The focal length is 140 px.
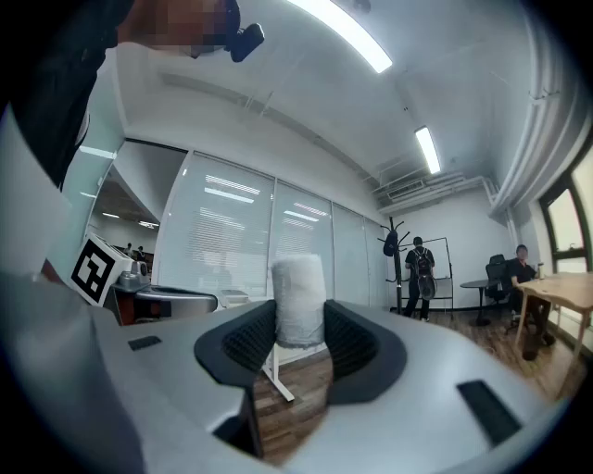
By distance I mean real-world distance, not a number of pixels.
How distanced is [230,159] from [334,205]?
1.771 m

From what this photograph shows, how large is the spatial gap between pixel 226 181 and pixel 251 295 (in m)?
1.291

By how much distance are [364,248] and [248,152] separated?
2.680m

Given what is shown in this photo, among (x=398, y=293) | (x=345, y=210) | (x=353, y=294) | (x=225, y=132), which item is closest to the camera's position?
(x=398, y=293)

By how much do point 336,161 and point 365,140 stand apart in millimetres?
791

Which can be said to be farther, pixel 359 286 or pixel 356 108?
pixel 359 286

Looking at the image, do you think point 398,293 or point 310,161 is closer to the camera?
point 398,293

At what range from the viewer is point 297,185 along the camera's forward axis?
1.988 m

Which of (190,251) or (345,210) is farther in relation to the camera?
(345,210)

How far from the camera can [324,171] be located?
2.486 m

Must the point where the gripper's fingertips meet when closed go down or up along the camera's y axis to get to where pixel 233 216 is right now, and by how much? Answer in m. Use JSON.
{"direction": "up", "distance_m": 0.245}

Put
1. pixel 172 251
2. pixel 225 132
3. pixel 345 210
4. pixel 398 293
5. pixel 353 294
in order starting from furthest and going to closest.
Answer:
1. pixel 345 210
2. pixel 353 294
3. pixel 225 132
4. pixel 398 293
5. pixel 172 251

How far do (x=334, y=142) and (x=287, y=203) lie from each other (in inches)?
61.32

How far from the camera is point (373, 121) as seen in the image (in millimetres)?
1748

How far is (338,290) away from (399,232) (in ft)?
8.235

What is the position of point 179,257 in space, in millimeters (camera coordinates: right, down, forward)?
(-1089, 219, 1040)

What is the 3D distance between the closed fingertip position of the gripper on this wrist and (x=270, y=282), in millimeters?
1500

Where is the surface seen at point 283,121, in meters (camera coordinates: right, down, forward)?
(-0.261, -1.977, 2.070)

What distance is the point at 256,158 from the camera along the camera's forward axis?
1.721 metres

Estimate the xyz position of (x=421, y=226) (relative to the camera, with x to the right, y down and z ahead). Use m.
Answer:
(2.955, -0.182, 2.749)

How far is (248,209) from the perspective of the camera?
153.7cm

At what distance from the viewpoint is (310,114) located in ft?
5.833

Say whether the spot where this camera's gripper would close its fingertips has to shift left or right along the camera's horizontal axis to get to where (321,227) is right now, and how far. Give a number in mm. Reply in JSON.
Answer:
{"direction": "right", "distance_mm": 348}

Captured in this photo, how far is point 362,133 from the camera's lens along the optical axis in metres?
2.019

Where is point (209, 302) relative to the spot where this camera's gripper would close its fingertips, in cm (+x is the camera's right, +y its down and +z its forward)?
(-10.6, 3.4, 4.4)

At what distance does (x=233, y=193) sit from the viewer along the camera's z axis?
4.800 ft

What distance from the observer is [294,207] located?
1.911 m
